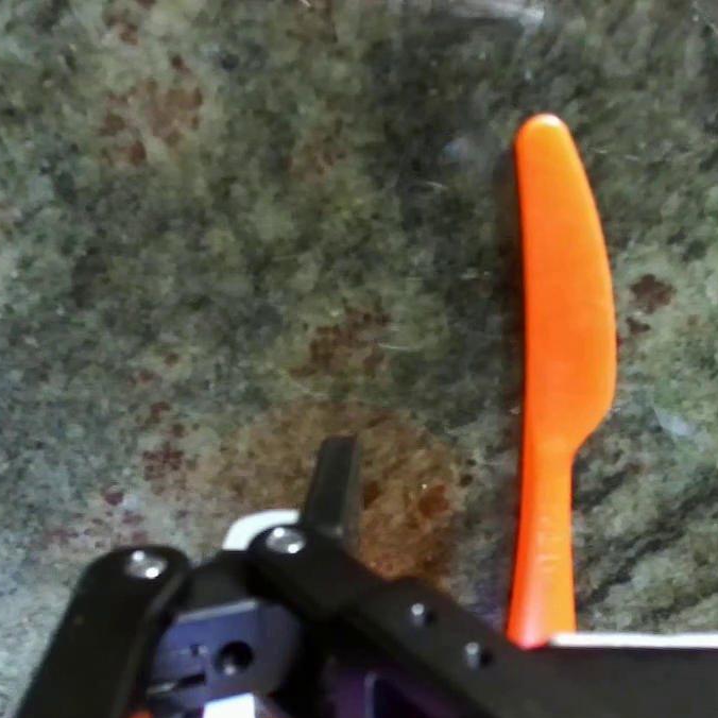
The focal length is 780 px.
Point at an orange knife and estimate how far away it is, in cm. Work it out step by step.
Position in the image: (565, 286)
Edge pixels: (524, 380), (616, 381)
Apparent span = sqrt((616 - 524)**2 + (381 - 380)**2) = 92 px
True span ~ 2.3 cm
Distance = focal length * true span / apparent span = 780 * 2.3 / 92 = 19.5 cm
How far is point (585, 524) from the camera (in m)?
0.21
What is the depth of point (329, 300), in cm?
17.9
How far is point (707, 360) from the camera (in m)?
0.20
